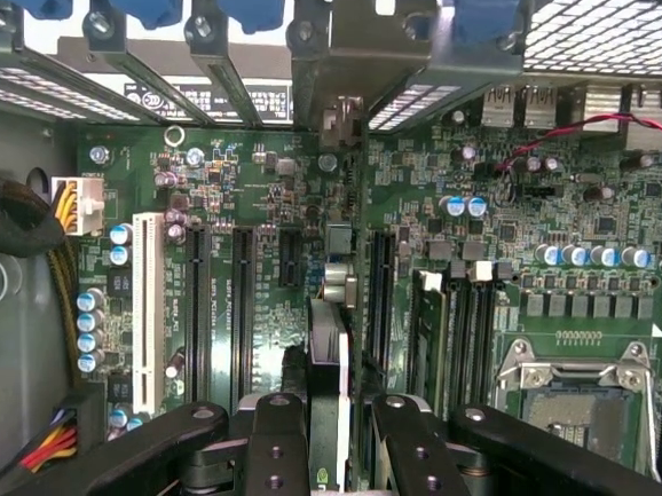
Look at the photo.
Given that the white connector won't move, must the motherboard at (x=261, y=174) go left or right to reach it?
A: left
B: right
A

Identify the direction, left or right, in which the silver CPU socket must move to be horizontally centred in the picture.
A: left
B: right
A

If you start at the silver CPU socket and move toward the motherboard at (x=261, y=174) in the picture, do you go down or up?
A: down
B: up
B

Up or down in the image: which way must the motherboard at (x=261, y=174) move to reach the white connector?
A: down
B: up
A

